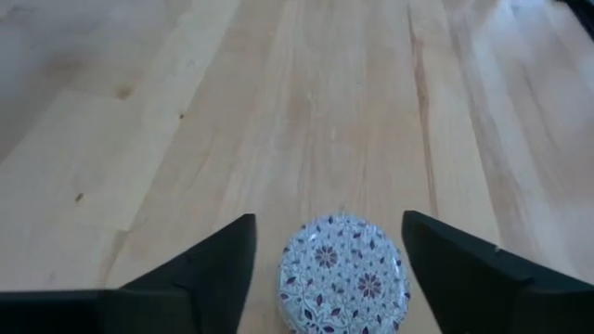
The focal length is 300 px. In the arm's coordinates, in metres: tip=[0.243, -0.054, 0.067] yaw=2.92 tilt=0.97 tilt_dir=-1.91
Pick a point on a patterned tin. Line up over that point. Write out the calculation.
Patterned tin: pixel (342, 275)
Where the gripper would land: (308, 256)
Gap right in the image ≈ 0.015 m
Gap up in the image ≈ -0.008 m
Image right, in the arm's axes = (cos(yaw), sin(yaw)) = (cos(2.92), sin(2.92)) = (-0.976, 0.220)
Image up, in the arm's axes = (-sin(yaw), cos(yaw)) = (-0.220, -0.976)
Move = gap right × image right + gap up × image up = 0.015 × (-0.976, 0.220) + (-0.008) × (-0.220, -0.976) = (-0.013, 0.011) m
New position = tip + move = (0.243, -0.054) + (-0.013, 0.011) = (0.230, -0.043) m
Distance to move = √((-0.013)² + 0.011²) = 0.017 m
Already lined up (within 0.02 m)? 0.017 < 0.02, so yes
